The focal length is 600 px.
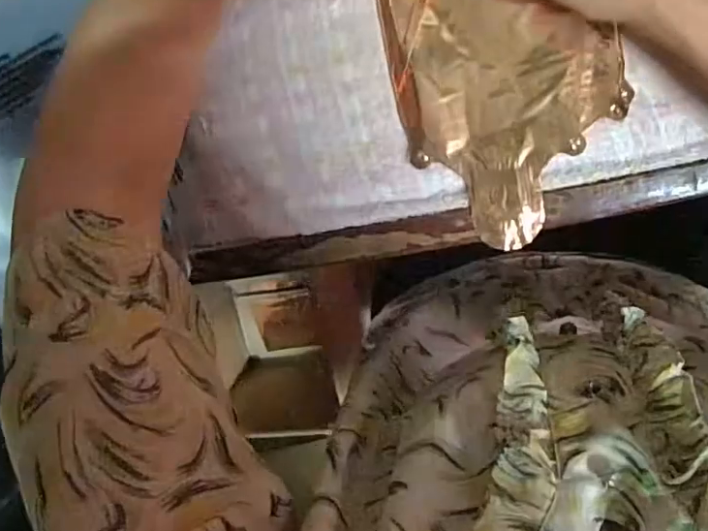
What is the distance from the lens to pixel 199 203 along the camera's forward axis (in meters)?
0.372

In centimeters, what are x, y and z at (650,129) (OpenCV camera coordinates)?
(16.8, -7.5, 30.5)

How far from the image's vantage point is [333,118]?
1.136 ft

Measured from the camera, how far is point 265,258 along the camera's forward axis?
0.373 meters

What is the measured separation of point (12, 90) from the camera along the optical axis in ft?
1.184

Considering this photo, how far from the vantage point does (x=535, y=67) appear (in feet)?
1.018

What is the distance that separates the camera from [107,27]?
252mm

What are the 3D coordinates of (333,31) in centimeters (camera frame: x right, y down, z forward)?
(-1.5, -13.4, 33.1)

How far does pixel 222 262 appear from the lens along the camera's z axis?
377 millimetres

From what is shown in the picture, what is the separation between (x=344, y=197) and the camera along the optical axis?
0.353 meters

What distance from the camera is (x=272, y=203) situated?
362mm

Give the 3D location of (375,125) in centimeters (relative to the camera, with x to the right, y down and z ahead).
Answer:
(1.2, -8.1, 34.2)
